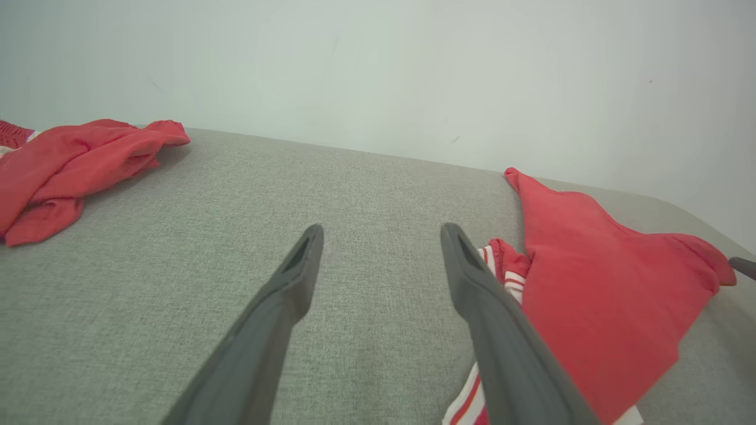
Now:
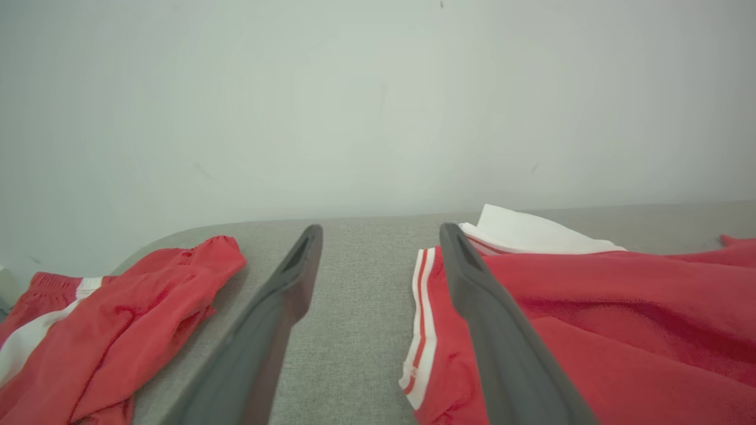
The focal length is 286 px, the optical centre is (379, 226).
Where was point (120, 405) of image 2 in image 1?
[73, 199]
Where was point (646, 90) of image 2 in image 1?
[546, 84]
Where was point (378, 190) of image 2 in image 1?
[321, 130]
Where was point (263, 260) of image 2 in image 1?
[204, 147]
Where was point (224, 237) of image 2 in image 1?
[172, 122]
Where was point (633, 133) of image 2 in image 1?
[533, 119]
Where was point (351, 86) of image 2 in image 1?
[307, 28]
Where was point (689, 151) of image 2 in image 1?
[575, 143]
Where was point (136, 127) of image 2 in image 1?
[94, 25]
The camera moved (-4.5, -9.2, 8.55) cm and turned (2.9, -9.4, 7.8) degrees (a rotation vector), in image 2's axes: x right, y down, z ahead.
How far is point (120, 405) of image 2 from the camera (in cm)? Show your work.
Match in image 1: (73, 199)
Lens distortion: too large to triangulate
Depth ≈ 17.1 cm
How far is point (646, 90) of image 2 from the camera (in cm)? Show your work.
Match in image 1: (546, 84)
Lens distortion: too large to triangulate
Depth ≈ 45.1 cm
